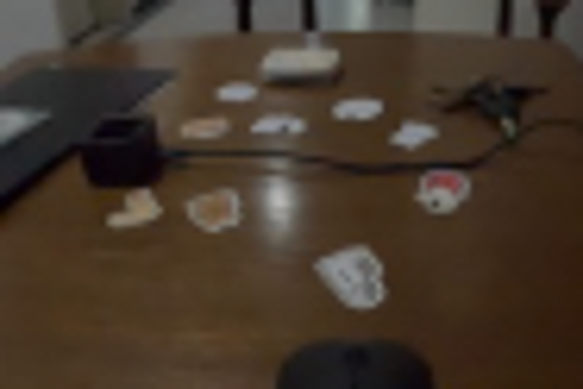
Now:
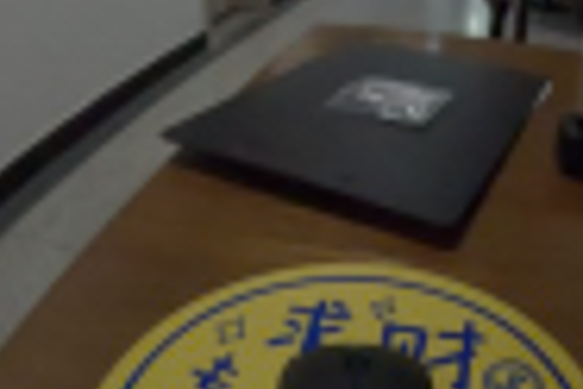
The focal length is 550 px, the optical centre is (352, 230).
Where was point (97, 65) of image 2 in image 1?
out of view
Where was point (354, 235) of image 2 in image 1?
out of view
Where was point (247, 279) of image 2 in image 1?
out of view
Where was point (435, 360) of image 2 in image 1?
out of view
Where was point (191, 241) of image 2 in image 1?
out of view
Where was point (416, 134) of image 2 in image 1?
out of view
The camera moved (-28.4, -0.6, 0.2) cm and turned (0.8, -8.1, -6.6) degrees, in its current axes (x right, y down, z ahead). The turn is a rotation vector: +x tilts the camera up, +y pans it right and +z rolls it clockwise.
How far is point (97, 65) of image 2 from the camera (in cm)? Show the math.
Match in image 1: out of view, so can't triangulate
Depth ~ 201.2 cm
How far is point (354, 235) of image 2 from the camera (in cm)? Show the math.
Match in image 1: out of view, so can't triangulate
Depth ~ 31.9 cm
